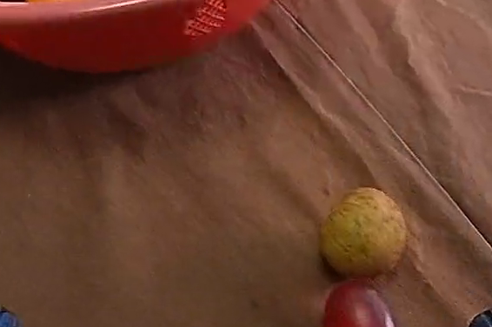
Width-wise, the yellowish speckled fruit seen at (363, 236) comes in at 0.023 m.
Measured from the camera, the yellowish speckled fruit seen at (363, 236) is 0.141 m away.
